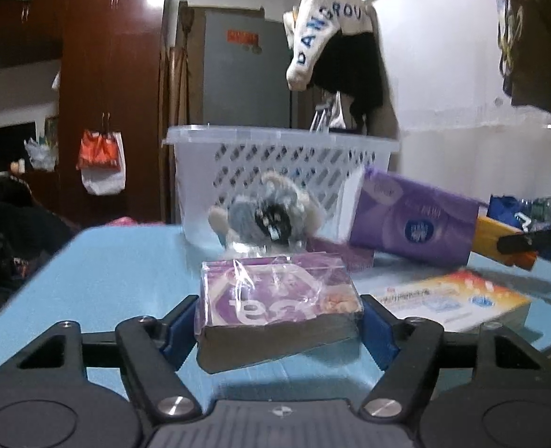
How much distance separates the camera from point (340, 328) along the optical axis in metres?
0.13

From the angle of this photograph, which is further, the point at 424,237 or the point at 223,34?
the point at 223,34

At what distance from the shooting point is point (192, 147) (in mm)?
352

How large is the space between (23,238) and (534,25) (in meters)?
1.61

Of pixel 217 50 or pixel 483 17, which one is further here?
pixel 217 50

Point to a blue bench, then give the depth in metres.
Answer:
(100,265), 0.312 metres

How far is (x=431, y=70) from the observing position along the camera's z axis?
1.19 metres

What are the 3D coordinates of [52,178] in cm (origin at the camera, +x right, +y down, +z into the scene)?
(-167.8, -34.0, 225.0)

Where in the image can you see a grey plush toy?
(264,212)

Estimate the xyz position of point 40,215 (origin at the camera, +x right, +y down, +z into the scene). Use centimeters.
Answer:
(-94.2, -3.3, 118.6)

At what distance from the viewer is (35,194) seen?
7.316 ft

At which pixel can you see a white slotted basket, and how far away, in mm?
(279, 161), 379 mm

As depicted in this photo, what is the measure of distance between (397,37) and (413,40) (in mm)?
124

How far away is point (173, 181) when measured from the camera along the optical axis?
2703mm

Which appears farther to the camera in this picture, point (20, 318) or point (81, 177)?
point (81, 177)

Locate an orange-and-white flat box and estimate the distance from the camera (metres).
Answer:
(458, 297), 0.213 metres

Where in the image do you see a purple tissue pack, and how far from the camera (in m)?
[415, 224], 0.289 m

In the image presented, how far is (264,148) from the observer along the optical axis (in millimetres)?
368

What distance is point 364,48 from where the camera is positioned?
4.908ft

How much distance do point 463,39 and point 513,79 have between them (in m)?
0.55

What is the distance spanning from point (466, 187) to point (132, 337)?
3.991ft

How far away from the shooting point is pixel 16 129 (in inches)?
88.64

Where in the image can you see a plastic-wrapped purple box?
(276, 302)
